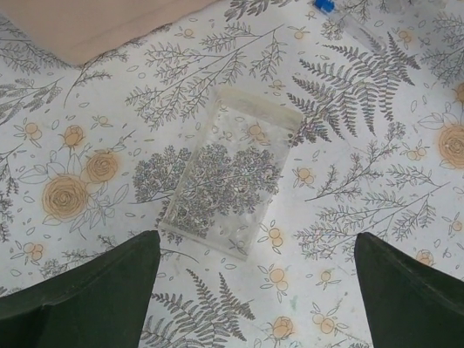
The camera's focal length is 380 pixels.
> Looking at the image, how far left or right of the fingertips is the blue cap, in inches? Positive means right.
2.5
> If the hand keeps moving straight where it points, how far until the fingertips are level with the floral table cover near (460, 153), in inches?
7.0
> Should the hand be moved left or right to match up with the floral table cover?
right
> Project the fingertip-to-blue cap vector onto the approach axis: how long is it, in inches?
11.8
